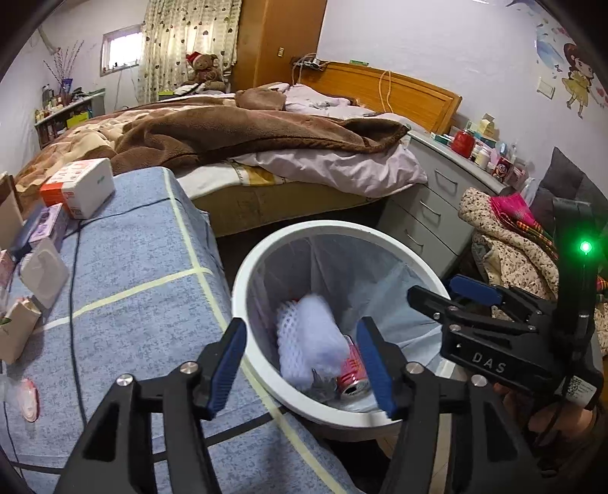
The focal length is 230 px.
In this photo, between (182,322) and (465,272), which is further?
(465,272)

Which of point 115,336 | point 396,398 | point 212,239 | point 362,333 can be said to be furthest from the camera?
point 212,239

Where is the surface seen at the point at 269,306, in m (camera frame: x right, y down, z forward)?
(-0.038, 0.053, 0.280)

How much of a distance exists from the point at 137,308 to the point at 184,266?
0.066 metres

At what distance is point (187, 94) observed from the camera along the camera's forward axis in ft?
5.001

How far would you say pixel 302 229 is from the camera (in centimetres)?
27.3

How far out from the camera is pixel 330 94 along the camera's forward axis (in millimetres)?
1307

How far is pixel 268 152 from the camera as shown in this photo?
589mm

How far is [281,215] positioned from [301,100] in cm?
96.0

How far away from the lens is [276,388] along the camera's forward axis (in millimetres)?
146

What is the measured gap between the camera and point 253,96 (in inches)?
31.68

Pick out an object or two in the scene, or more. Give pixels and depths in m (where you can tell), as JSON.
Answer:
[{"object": "white foam mesh sleeve", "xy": [310, 342]}, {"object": "blue-grey checked cloth table", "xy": [144, 288], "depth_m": 0.189}]

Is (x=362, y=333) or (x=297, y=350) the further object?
(x=297, y=350)

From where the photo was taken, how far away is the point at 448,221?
67.7 cm

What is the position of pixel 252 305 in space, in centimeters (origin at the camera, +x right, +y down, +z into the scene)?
(-4.6, 4.0, 21.8)

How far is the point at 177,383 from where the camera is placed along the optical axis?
6.3 cm

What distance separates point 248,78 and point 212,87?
452 millimetres

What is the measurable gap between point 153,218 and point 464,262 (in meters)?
0.698
